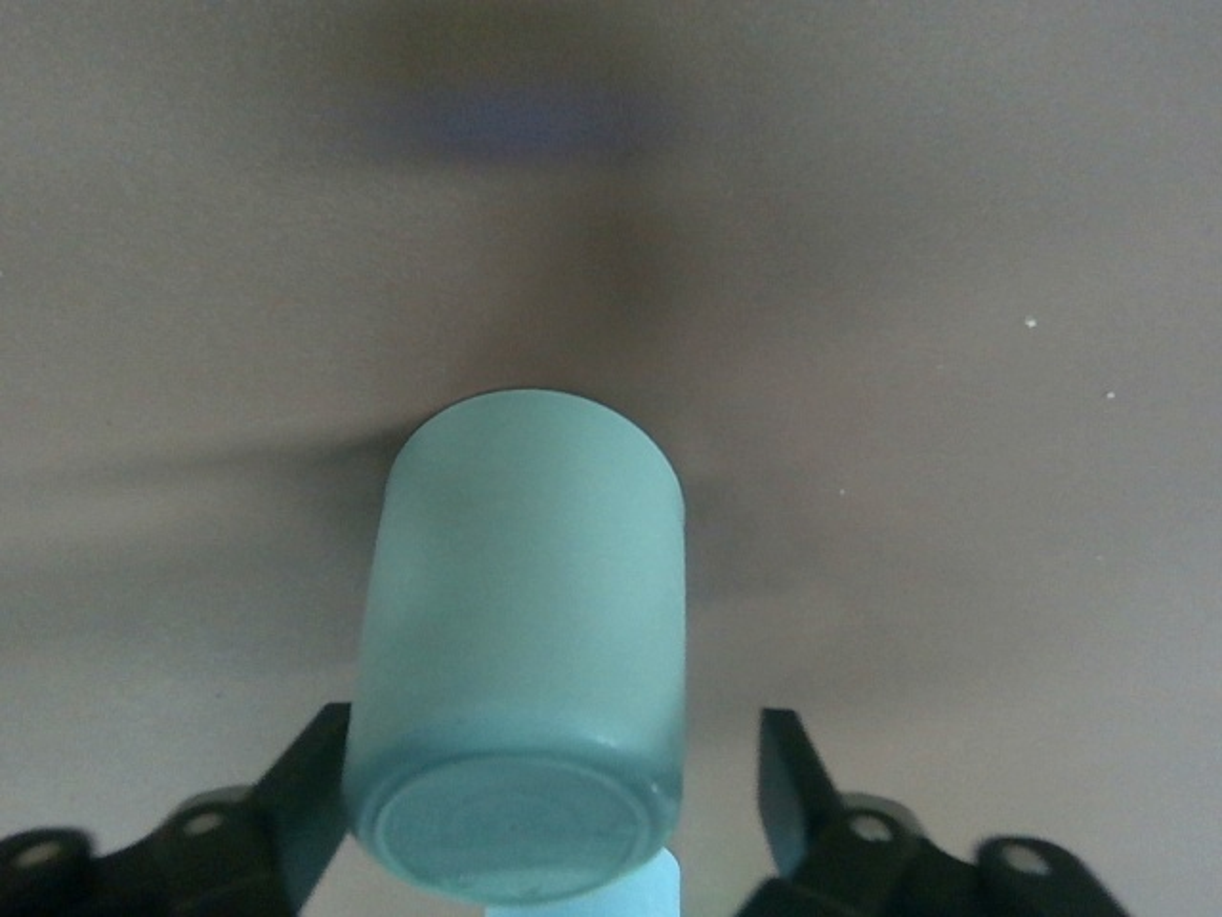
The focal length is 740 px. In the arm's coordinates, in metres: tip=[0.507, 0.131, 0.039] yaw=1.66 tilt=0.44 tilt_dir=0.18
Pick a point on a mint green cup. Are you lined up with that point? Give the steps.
Mint green cup: at (516, 763)
Where the gripper would land: (567, 730)
Gap right in the image ≈ -0.006 m
Gap up in the image ≈ 0.042 m (as if seen from straight overhead; perspective puts the point's pixel below the landing spot)
Image right, in the arm's axes = (cos(yaw), sin(yaw)) = (cos(1.66), sin(1.66)) = (-0.089, 0.996)
Image up, in the arm's axes = (-sin(yaw), cos(yaw)) = (-0.996, -0.089)
Move = gap right × image right + gap up × image up = -0.006 × (-0.089, 0.996) + 0.042 × (-0.996, -0.089) = (-0.041, -0.010) m
Target = tip + move = (0.507, 0.131) + (-0.041, -0.010) = (0.466, 0.121) m
Length of the move = √((-0.041)² + (-0.010)²) = 0.042 m
Lined up (within 0.02 m)? 0.042 ≥ 0.02, so no
